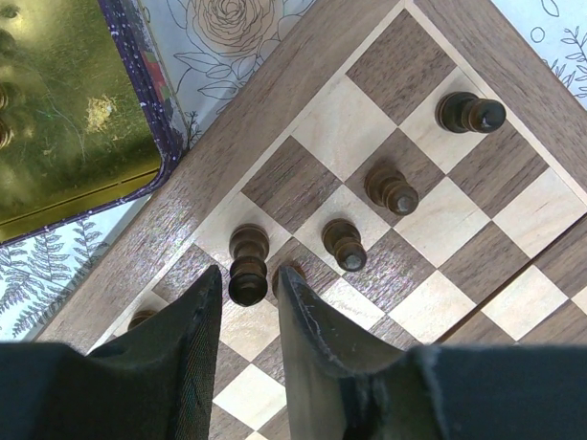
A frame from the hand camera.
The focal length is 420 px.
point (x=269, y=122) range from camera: 6 inches
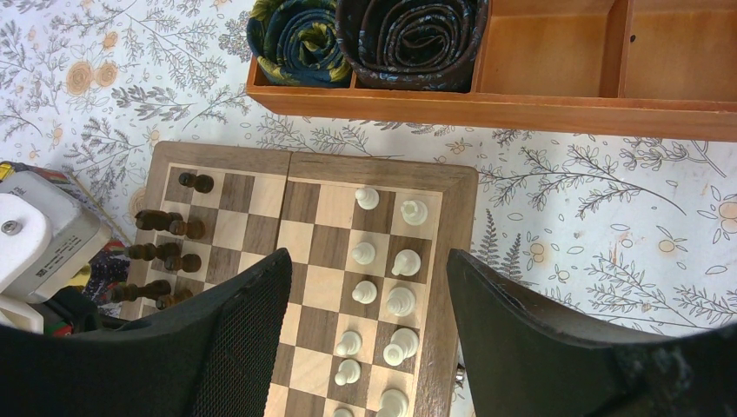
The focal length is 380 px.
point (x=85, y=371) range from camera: 2 inches
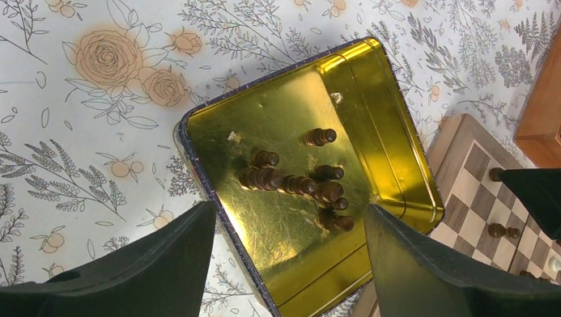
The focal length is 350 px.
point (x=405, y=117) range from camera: 11 inches
